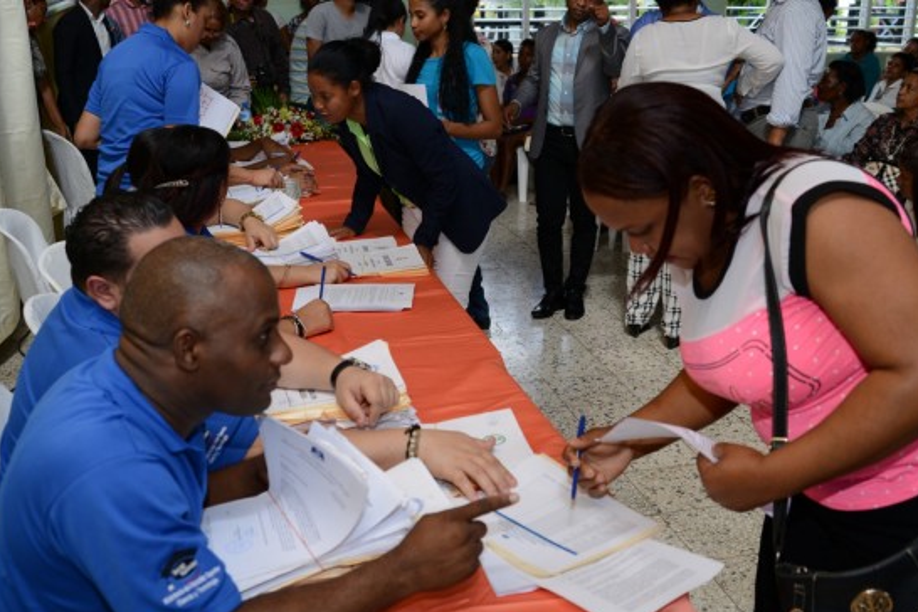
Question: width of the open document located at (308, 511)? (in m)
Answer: 0.25 metres

